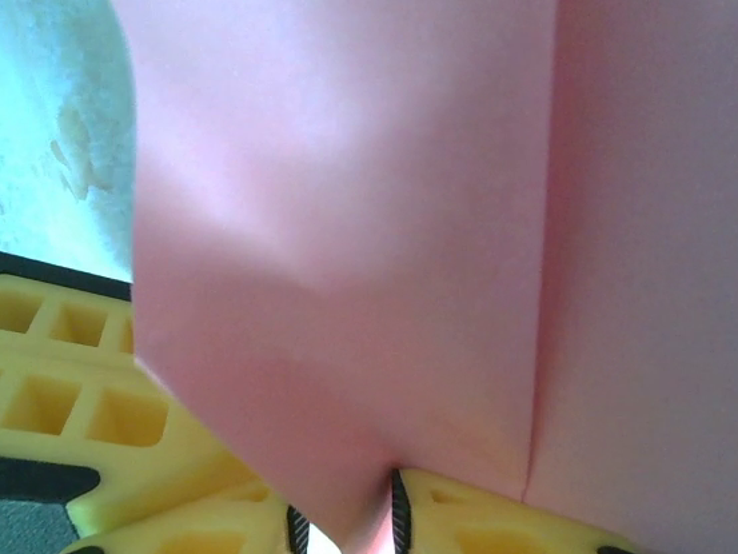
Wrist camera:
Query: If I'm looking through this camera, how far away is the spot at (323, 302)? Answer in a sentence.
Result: The camera sees the spot at (323, 302) at a depth of 7.4 centimetres.
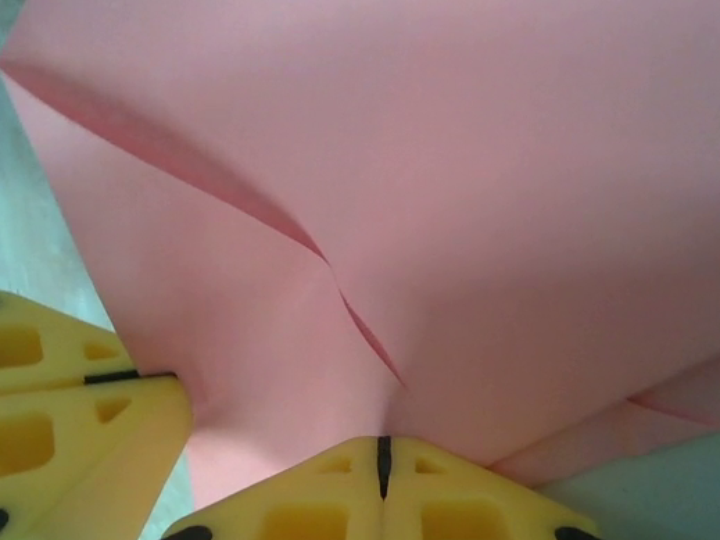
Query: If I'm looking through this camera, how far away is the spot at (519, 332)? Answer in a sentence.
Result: The camera sees the spot at (519, 332) at a depth of 7.3 centimetres.
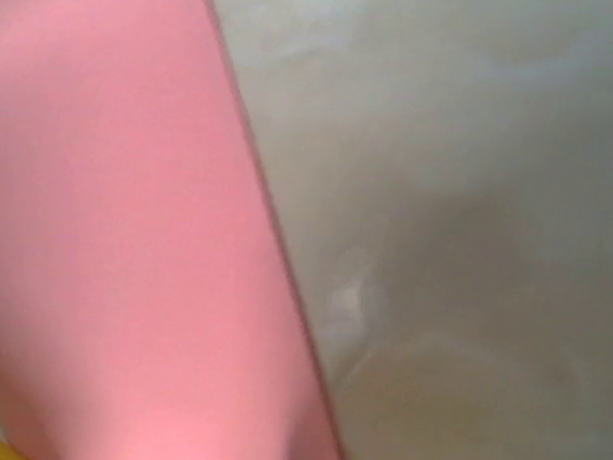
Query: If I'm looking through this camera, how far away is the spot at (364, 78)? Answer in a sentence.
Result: The camera sees the spot at (364, 78) at a depth of 7.1 centimetres.
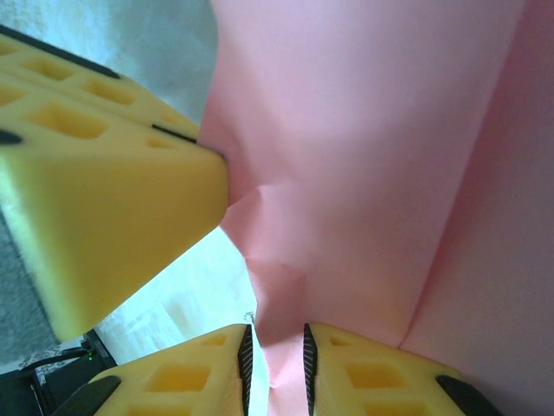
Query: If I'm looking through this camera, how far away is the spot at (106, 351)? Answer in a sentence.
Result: The camera sees the spot at (106, 351) at a depth of 42.8 centimetres.
